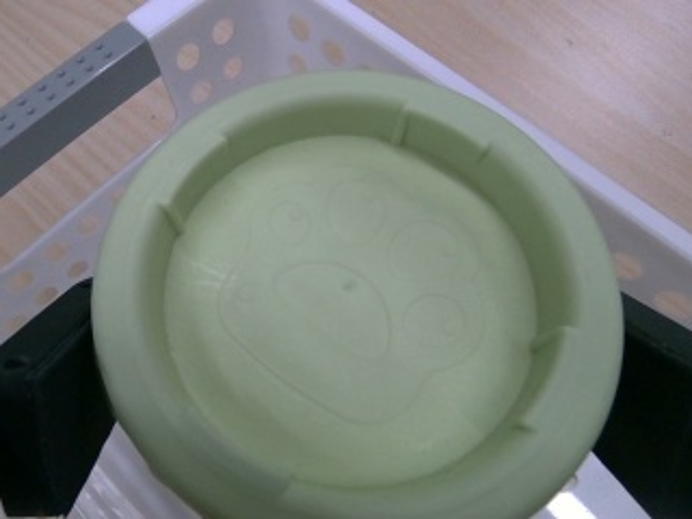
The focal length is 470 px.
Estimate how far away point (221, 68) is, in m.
0.15
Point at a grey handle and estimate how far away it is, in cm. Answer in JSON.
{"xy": [18, 130], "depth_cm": 12.0}
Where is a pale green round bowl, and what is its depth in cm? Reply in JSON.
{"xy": [353, 293], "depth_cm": 7.2}
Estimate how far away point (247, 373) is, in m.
0.07
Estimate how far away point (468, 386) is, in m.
0.07
